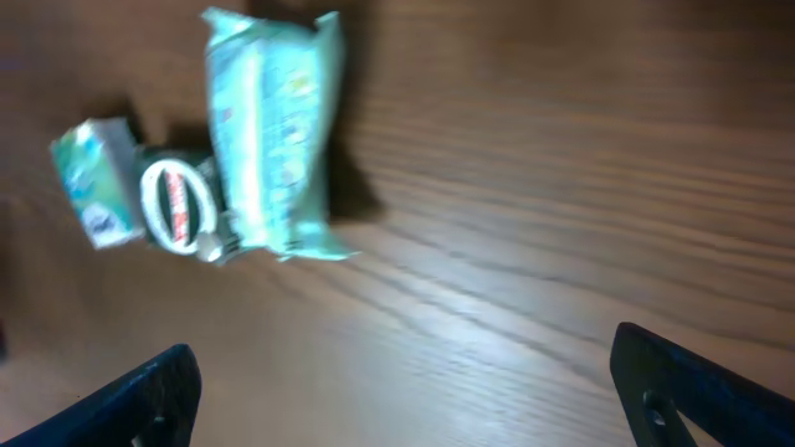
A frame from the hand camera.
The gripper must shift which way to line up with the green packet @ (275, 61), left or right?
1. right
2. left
2
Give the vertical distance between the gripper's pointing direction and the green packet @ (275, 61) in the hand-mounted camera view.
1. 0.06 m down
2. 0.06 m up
2
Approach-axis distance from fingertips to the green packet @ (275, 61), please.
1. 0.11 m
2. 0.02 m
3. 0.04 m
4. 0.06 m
1
